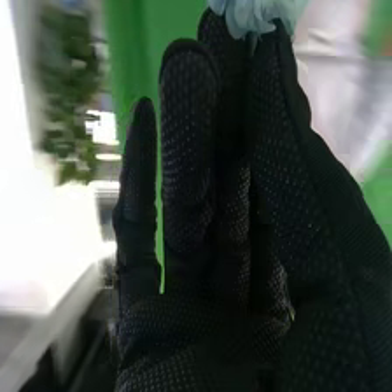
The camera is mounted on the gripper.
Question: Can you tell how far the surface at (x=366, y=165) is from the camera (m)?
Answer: 0.676 meters.

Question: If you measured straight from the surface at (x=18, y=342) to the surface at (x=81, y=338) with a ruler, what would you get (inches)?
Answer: 25.3 inches.

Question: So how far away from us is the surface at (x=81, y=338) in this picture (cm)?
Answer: 263.7 centimeters.

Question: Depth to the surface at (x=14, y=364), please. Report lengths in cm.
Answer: 218.1 centimeters.

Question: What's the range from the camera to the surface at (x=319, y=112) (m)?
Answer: 0.648 meters.

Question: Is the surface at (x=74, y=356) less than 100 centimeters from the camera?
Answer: No.

